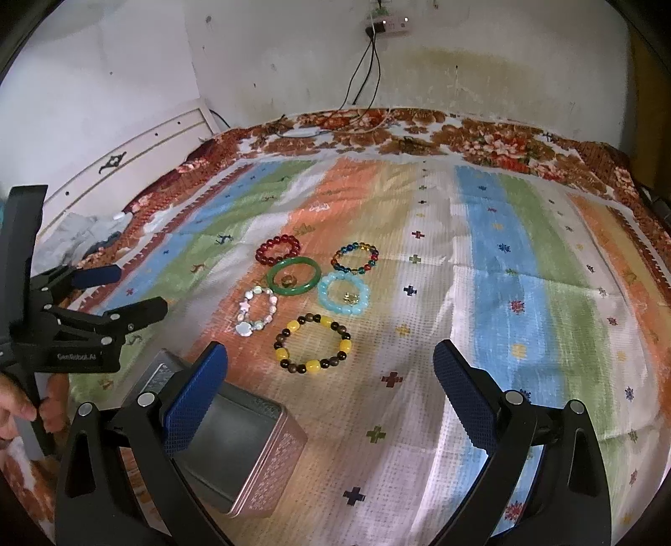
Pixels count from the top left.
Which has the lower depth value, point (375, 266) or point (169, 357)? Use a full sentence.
When point (375, 266) and point (169, 357) are compared by distance to the camera, the closer is point (169, 357).

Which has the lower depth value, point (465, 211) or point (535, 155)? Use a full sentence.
When point (465, 211) and point (535, 155) are compared by distance to the camera, the closer is point (465, 211).

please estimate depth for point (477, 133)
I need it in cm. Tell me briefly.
Point (477, 133) lies at roughly 67.8 centimetres from the camera.

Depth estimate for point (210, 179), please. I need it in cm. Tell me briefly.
Along the camera's viewing axis, point (210, 179) is 73.3 centimetres out.

